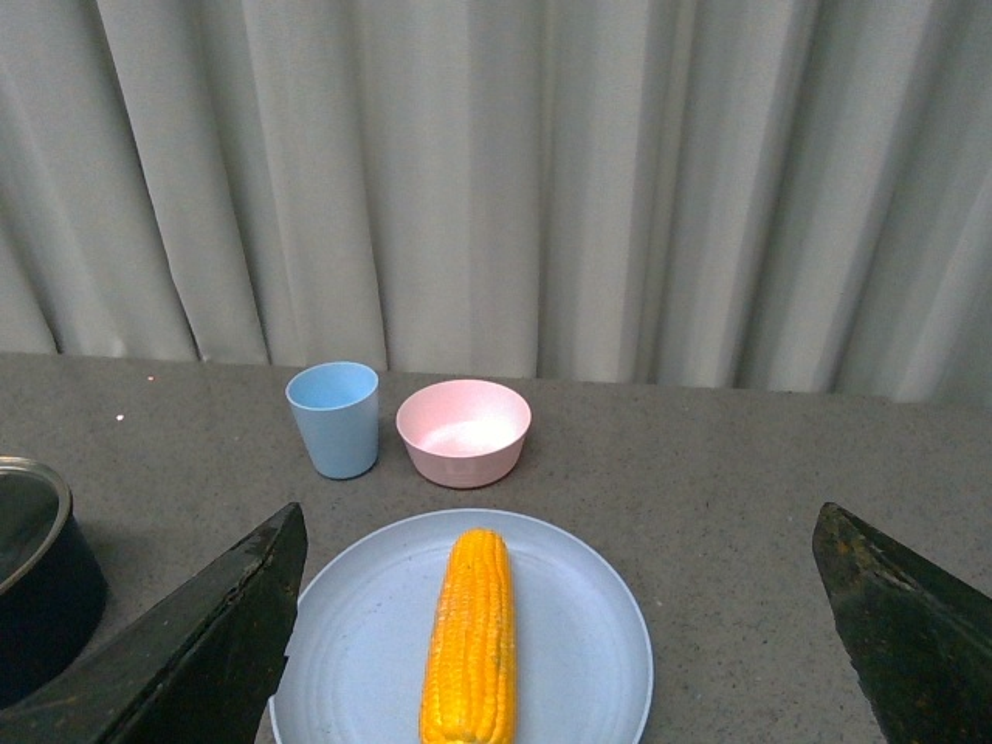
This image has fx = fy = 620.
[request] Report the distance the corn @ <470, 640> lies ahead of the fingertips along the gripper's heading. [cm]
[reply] 15 cm
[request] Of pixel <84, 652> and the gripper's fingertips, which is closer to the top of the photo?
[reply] the gripper's fingertips
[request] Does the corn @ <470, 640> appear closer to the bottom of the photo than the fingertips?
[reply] yes
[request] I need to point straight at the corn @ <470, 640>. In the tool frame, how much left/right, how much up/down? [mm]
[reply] left by 23 mm and down by 231 mm
